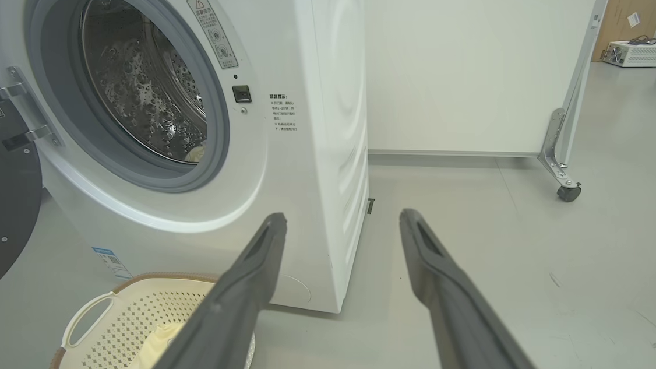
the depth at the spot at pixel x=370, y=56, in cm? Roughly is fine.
92 centimeters
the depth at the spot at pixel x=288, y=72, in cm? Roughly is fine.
33 centimeters
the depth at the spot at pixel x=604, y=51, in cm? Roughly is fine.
224 centimeters
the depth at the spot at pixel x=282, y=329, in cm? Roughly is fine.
61 centimeters
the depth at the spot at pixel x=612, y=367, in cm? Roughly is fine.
46 centimeters
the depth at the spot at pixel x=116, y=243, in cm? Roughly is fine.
65 centimeters
